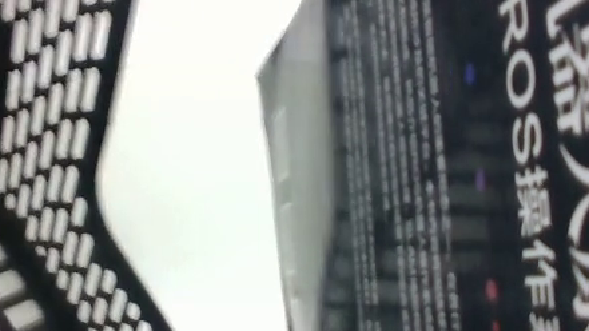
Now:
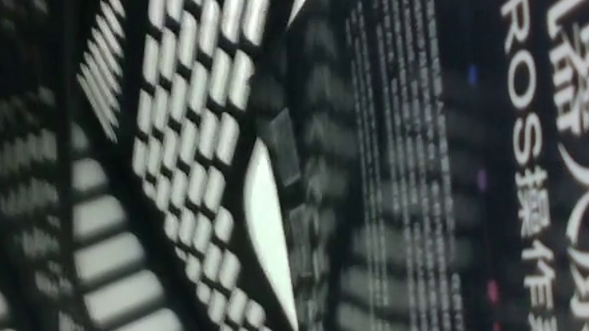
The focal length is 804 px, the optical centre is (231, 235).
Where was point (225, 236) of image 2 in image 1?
[80, 221]
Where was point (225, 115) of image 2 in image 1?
[79, 119]
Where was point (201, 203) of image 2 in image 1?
[58, 199]
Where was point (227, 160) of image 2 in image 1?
[81, 155]
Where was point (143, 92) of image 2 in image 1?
[5, 119]
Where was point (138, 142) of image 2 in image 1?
[0, 163]
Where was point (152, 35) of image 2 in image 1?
[15, 69]
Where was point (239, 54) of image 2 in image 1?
[88, 69]
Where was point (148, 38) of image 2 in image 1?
[11, 73]
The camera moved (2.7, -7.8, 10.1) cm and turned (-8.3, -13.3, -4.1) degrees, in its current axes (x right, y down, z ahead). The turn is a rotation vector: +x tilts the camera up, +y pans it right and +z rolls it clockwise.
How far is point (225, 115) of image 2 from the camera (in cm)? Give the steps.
Same point in image 1: (79, 119)
Lens distortion: small
Corrected for the turn = (79, 119) rotated by (8.3, 13.3, 4.1) degrees = (279, -5)
Shift in y = -5 - 115 = -120 px
Pixels from centre = -5 - 235 = -240 px
Depth = (focal length * move down - pixels from centre * move ahead) / shift = (804 * (-7.8) - (-240) * 10.1) / (-120) = (-6271.2 - (-2424)) / (-120) = -3847.2 / (-120) = 32.1 cm
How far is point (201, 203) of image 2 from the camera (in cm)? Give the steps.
Same point in image 1: (58, 199)
Lens distortion: small
Corrected for the turn = (58, 199) rotated by (8.3, 13.3, 4.1) degrees = (253, 77)
Shift in y = 77 - 203 = -126 px
Pixels from centre = 77 - 235 = -158 px
Depth = (focal length * move down - pixels from centre * move ahead) / shift = (804 * (-7.8) - (-158) * 10.1) / (-126) = (-6271.2 - (-1595.8)) / (-126) = -4675.4 / (-126) = 37.1 cm
